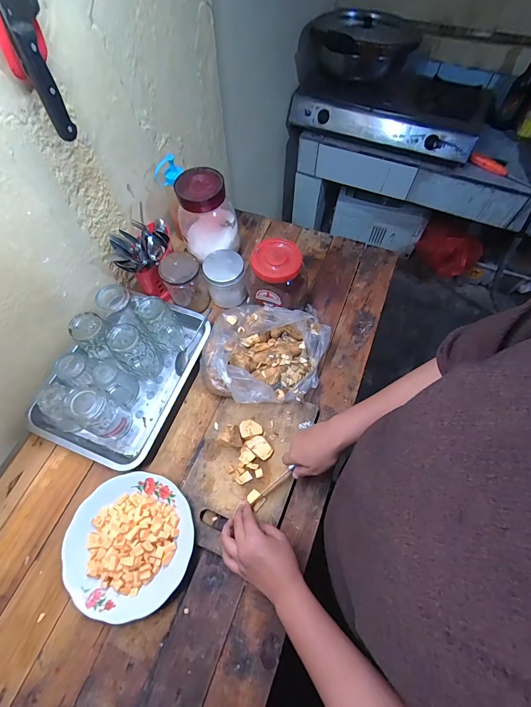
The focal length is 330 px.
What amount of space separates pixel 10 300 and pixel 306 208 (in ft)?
4.77

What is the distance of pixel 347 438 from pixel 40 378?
0.60 metres

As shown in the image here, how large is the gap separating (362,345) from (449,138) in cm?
95.0

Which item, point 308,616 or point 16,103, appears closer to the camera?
point 308,616

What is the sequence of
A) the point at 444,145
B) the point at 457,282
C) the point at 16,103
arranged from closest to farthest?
the point at 16,103
the point at 444,145
the point at 457,282

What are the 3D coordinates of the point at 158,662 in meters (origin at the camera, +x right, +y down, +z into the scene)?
(-0.162, 0.468, 0.494)

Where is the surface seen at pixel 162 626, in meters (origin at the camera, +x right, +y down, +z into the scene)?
(-0.161, 0.430, 0.513)

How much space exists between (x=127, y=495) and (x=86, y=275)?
44.4 cm

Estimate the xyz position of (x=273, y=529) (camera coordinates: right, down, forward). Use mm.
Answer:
(13, 278, 515)

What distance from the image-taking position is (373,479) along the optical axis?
316mm

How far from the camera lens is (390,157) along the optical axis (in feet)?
4.12

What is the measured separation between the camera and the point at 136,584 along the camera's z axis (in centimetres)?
51.9

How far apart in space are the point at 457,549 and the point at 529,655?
5.4 centimetres

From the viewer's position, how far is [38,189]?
1.724ft

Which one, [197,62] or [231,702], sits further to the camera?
[197,62]

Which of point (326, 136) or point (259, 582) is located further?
point (326, 136)

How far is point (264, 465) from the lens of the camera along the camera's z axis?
1.957 ft

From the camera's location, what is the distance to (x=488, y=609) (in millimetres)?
183

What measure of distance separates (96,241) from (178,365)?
0.30m

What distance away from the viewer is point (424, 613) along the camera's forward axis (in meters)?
0.21

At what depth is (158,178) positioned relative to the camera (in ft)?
2.40

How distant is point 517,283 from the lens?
158.8cm

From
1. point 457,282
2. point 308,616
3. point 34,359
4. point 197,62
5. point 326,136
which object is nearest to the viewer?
point 308,616
